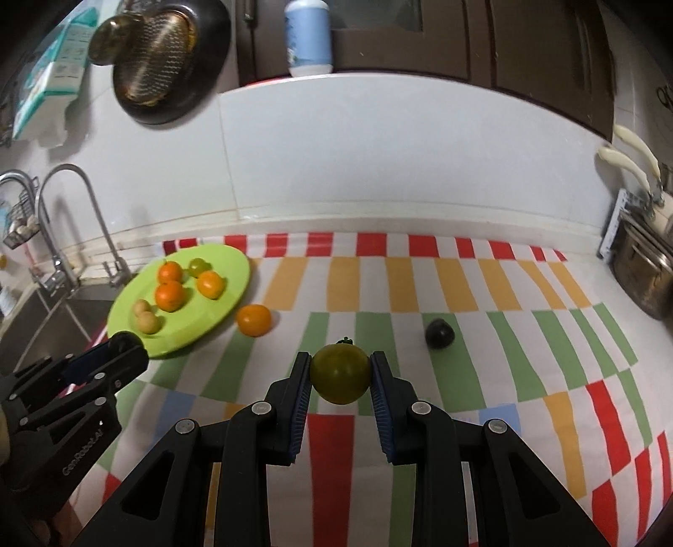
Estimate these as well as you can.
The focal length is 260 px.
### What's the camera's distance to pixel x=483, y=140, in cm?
about 27.6 centimeters

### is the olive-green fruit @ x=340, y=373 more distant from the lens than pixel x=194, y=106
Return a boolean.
false

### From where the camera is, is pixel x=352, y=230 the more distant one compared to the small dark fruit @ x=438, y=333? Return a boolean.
true

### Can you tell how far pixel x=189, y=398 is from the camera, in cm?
about 18.8 centimeters

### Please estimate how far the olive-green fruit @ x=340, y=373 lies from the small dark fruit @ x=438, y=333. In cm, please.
about 14.5 centimeters

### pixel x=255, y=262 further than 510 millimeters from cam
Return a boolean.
false

